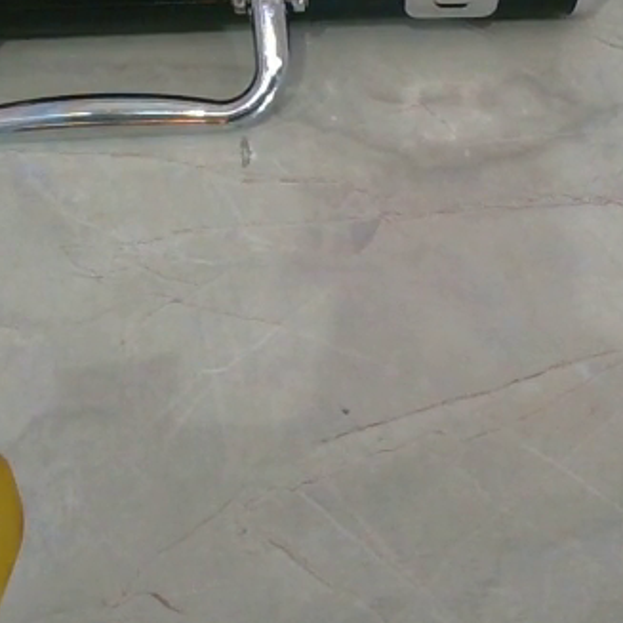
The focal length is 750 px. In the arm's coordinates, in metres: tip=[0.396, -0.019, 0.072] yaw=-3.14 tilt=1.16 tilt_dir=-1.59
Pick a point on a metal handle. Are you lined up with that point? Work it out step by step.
Metal handle: pixel (75, 105)
Spot straight below the gripper: (377, 601)
Error right in the image ≈ -0.079 m
Error up in the image ≈ 0.113 m
Image right, in the arm's axes = (cos(yaw), sin(yaw)) = (cos(-3.14), sin(-3.14)) = (-1.000, -0.002)
Image up, in the arm's axes = (-sin(yaw), cos(yaw)) = (0.002, -1.000)
Move = error right · image right + error up · image up = -0.079 · (-1.000, -0.002) + 0.113 · (0.002, -1.000) = (0.079, -0.113) m
New position = tip + move = (0.396, -0.019) + (0.079, -0.113) = (0.475, -0.132) m
Length of the move = √(0.079² + (-0.113)²) = 0.138 m
Lined up (within 0.02 m)? 0.138 ≥ 0.02, so no
